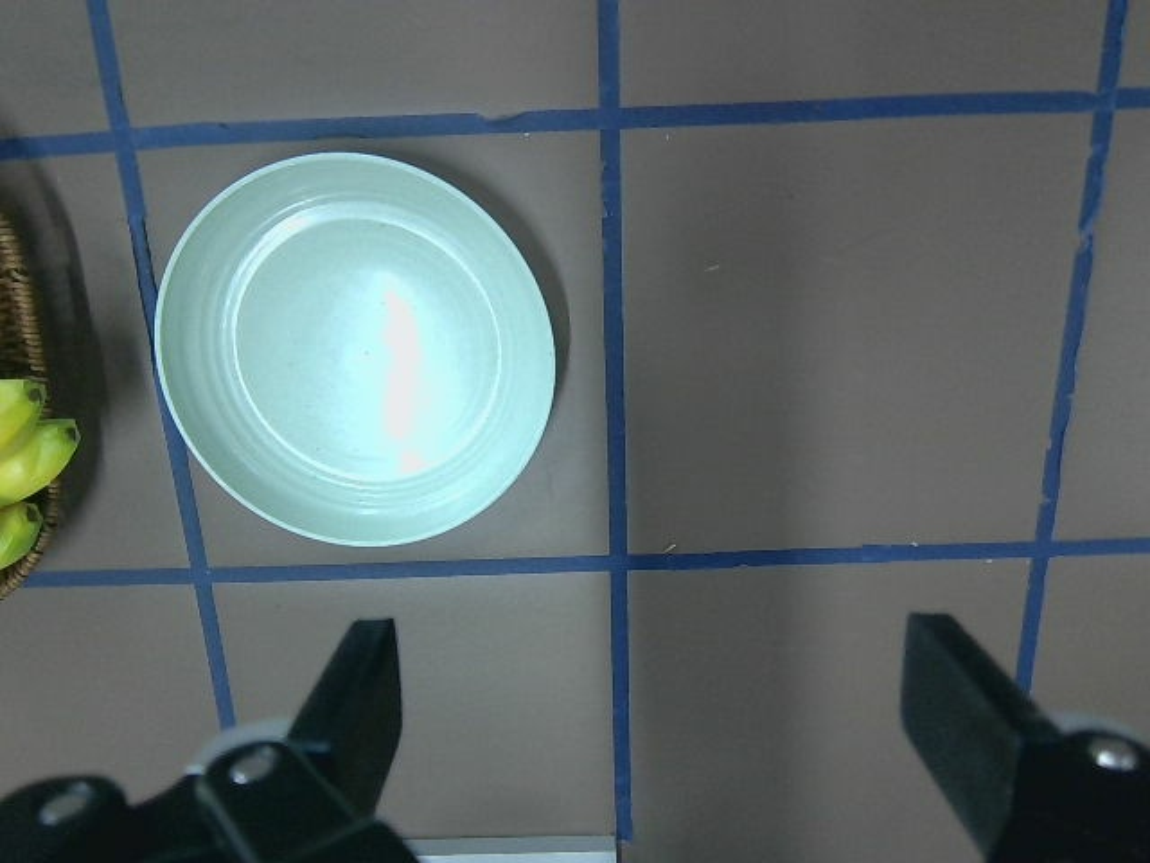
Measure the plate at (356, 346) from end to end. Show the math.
Physical size ~ 20.0 cm
Edges: (263, 167), (445, 531)
Apparent size = sqrt((445 - 263)**2 + (531 - 167)**2) = 407 px
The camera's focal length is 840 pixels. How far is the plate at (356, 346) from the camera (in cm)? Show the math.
Distance = focal length * physical size / apparent size = 840 * 20.0 / 407 = 41.3 cm
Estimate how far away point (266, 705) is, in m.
0.508
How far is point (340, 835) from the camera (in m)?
0.080
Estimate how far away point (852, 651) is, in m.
0.495
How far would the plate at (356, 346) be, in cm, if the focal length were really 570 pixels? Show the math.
Distance = focal length * physical size / apparent size = 570 * 20.0 / 407 = 28.0 cm
